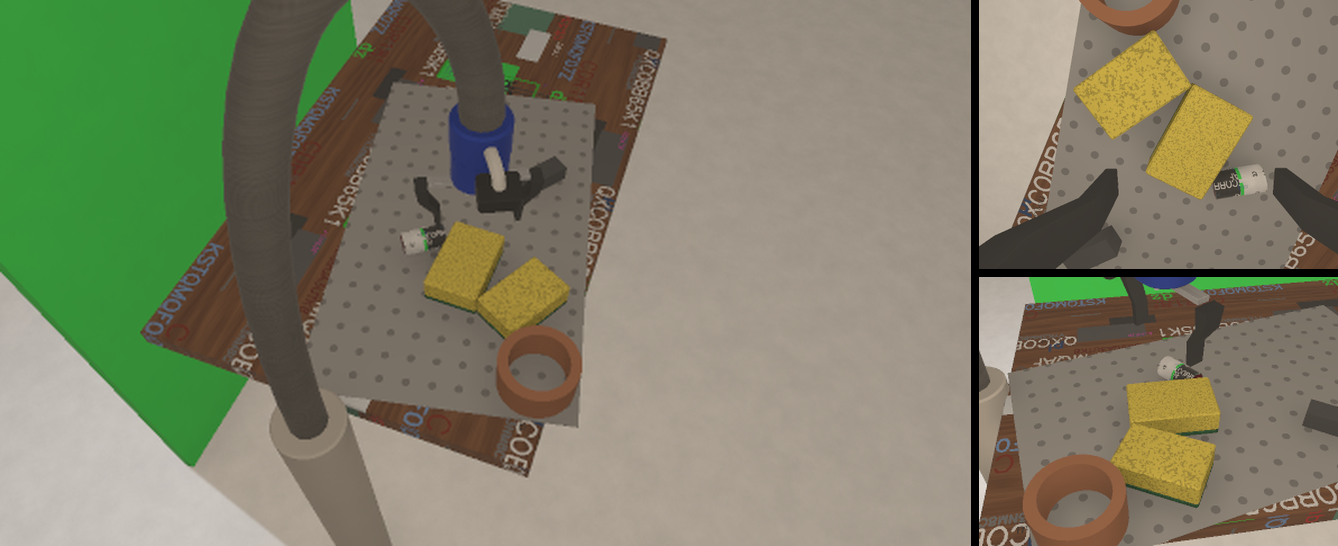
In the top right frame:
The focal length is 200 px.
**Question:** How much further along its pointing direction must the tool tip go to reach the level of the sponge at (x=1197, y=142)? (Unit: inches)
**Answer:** 4.0 inches.

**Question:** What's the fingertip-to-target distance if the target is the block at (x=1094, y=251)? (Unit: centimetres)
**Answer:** 23.4 centimetres.

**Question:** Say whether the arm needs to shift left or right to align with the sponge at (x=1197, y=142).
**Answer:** Right.

